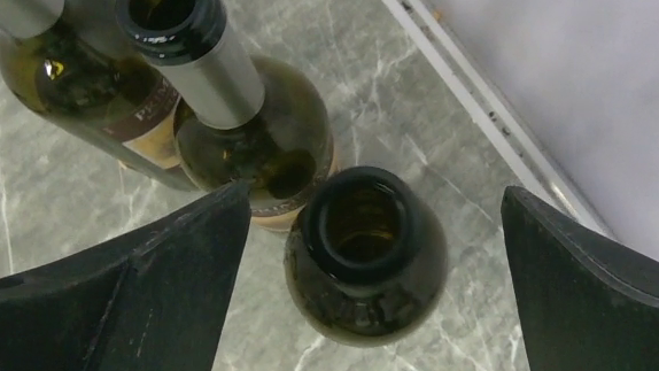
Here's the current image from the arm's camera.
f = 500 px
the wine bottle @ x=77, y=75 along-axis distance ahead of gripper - 8.9 centimeters
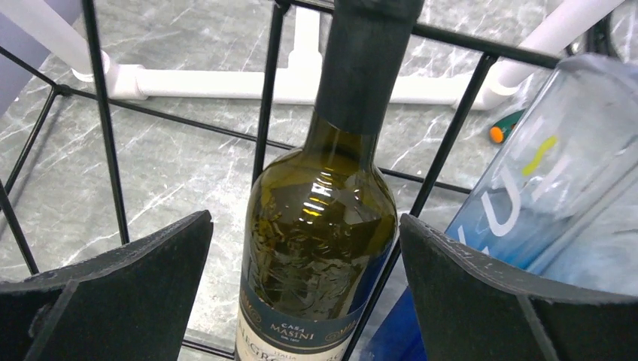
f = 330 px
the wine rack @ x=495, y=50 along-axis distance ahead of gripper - 3.4 centimeters
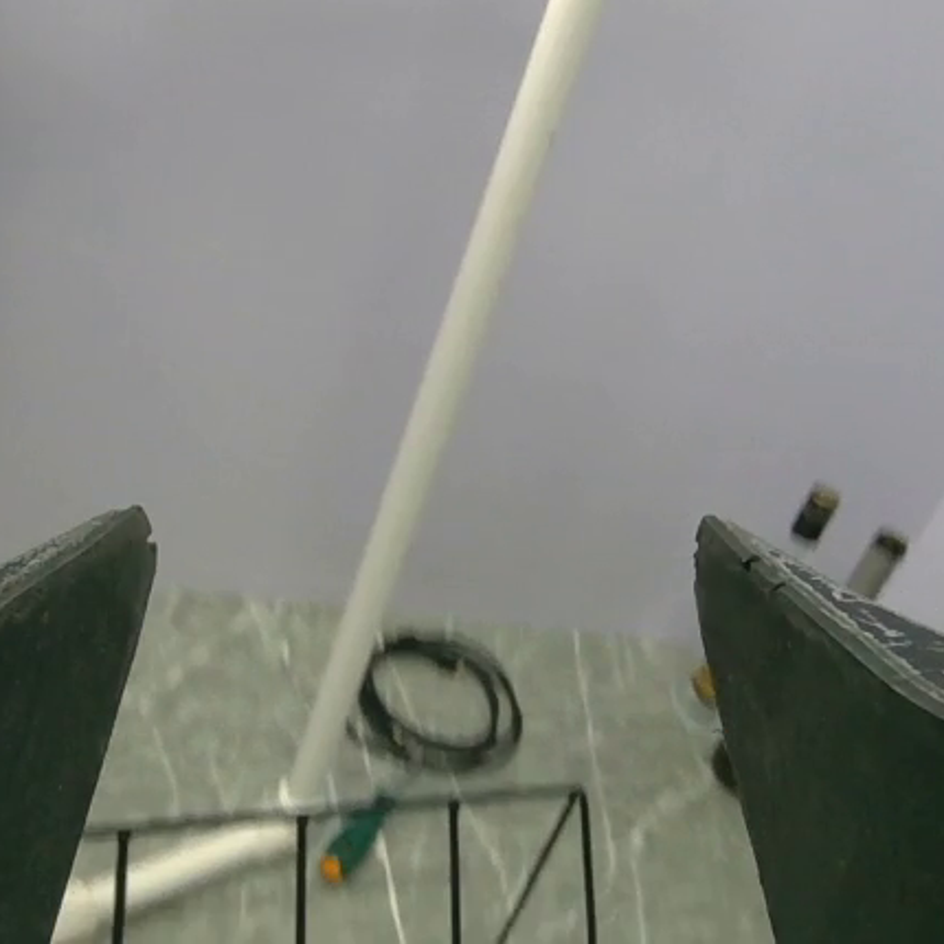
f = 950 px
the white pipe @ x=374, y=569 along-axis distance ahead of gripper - 21.9 centimeters
